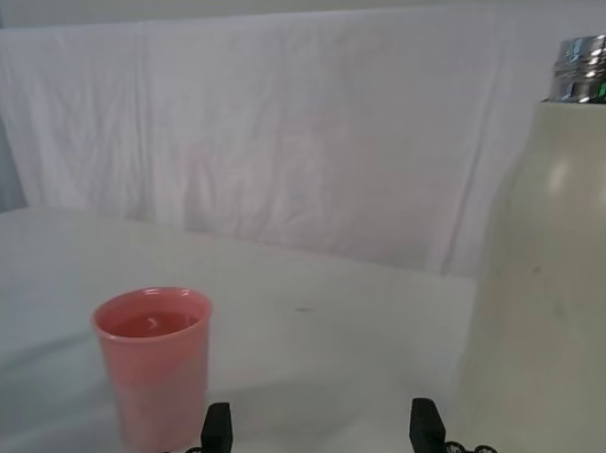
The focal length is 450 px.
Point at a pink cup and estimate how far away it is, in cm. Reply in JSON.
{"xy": [148, 387], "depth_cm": 24.9}
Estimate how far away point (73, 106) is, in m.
0.79
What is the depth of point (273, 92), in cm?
62.4
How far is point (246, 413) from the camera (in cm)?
30.7
